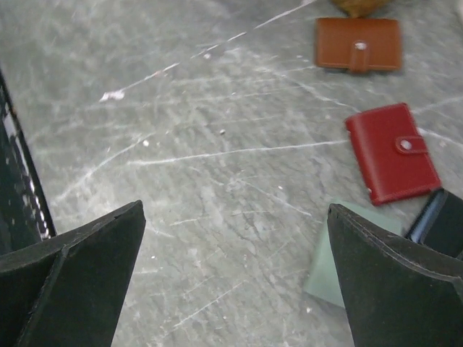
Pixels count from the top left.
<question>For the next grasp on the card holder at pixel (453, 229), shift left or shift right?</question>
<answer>Right.</answer>
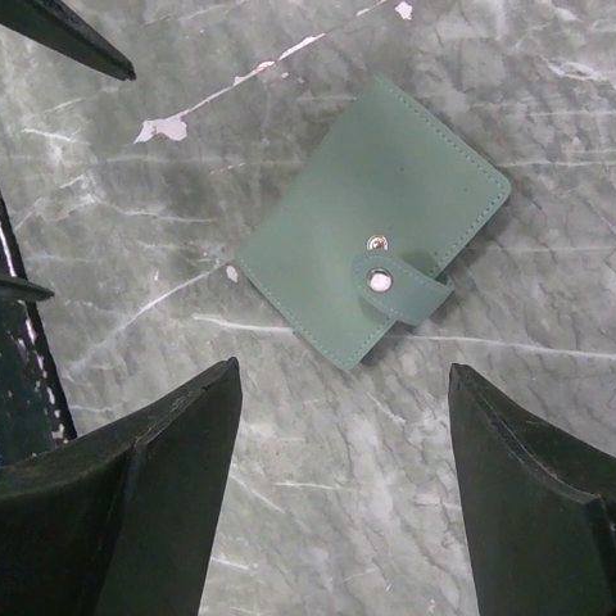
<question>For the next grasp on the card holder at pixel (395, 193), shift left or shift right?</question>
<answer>Right.</answer>
